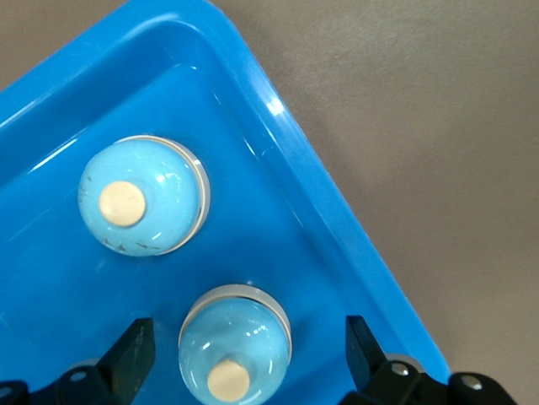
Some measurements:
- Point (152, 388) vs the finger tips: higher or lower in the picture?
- lower
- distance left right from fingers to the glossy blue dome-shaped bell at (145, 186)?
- left: 4.7 cm
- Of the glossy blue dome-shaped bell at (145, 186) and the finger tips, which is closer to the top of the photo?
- the glossy blue dome-shaped bell at (145, 186)
